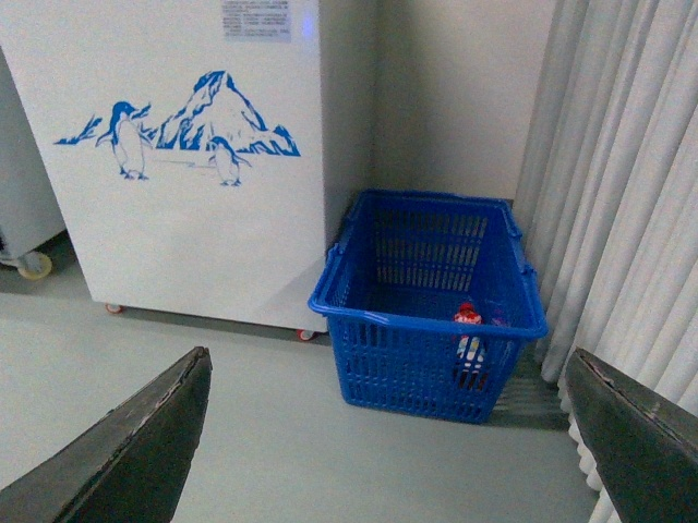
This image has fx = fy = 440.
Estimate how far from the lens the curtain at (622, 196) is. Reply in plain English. The curtain at (622, 196) sits 23.3 inches from the camera.
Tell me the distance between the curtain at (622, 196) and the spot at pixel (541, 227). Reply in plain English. A string stretched from the curtain at (622, 196) to the spot at pixel (541, 227) would measure 11.9 inches.
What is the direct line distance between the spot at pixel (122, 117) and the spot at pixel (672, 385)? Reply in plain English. The direct distance between the spot at pixel (122, 117) and the spot at pixel (672, 385) works out to 33.4 inches.
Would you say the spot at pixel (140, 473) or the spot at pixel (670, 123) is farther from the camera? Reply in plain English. Given the spot at pixel (140, 473) and the spot at pixel (670, 123), the farther one from the lens is the spot at pixel (670, 123).
